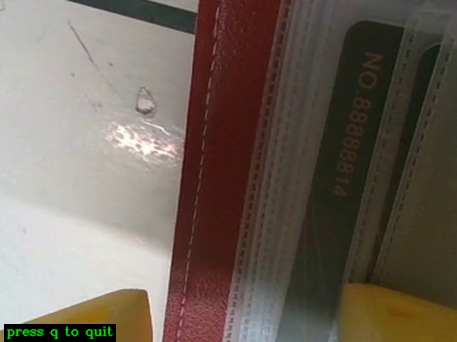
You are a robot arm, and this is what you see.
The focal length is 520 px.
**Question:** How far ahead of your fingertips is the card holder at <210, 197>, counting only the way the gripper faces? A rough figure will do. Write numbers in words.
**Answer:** one centimetre

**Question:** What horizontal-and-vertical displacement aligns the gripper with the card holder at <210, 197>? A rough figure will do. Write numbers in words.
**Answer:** left by one centimetre and up by two centimetres

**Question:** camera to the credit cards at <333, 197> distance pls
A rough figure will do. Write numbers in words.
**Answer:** eight centimetres

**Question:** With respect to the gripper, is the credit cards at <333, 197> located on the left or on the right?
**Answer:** right

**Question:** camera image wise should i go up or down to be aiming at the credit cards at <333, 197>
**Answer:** up

